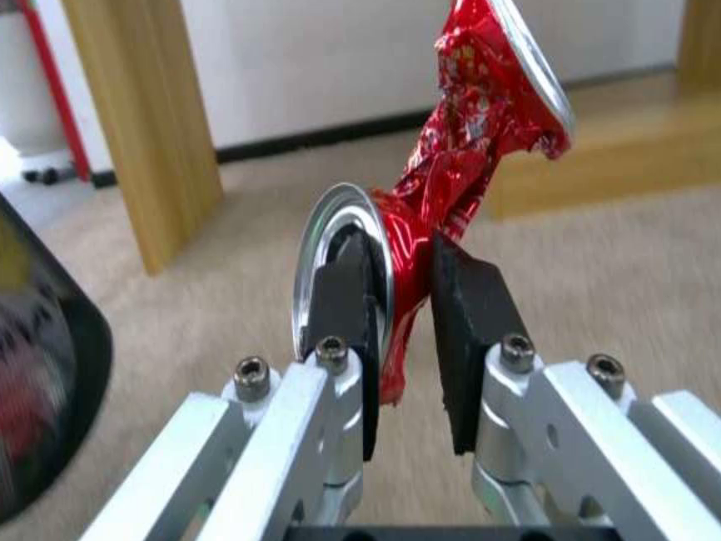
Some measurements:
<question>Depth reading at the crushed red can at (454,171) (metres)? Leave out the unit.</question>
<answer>0.12</answer>
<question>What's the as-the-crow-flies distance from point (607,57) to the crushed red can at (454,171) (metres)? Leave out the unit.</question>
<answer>1.49</answer>
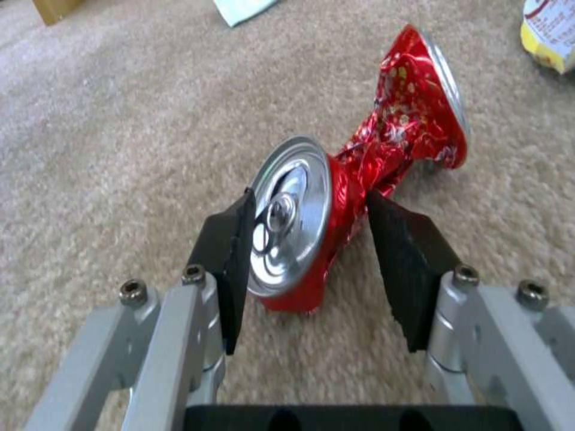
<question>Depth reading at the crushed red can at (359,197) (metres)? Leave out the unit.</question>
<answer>0.13</answer>
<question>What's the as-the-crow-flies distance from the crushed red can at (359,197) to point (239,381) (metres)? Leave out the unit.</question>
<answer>0.08</answer>
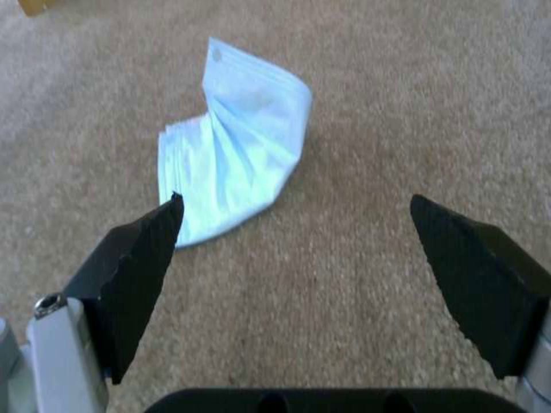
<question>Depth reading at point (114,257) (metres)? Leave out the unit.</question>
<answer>0.08</answer>
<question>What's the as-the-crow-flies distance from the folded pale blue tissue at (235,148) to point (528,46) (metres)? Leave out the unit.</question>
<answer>0.28</answer>
